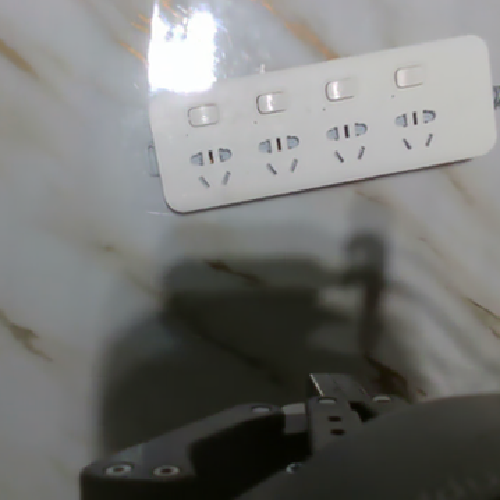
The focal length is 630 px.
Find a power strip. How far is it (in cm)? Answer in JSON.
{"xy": [378, 114], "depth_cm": 38.2}
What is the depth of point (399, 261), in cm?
42.7
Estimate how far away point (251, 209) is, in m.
0.42
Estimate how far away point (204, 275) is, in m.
0.42
